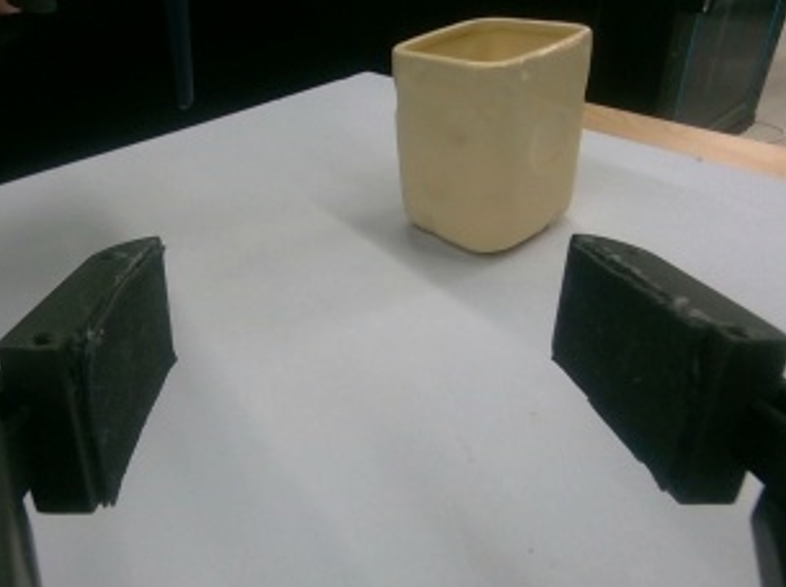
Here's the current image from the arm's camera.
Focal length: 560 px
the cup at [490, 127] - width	3.9 in
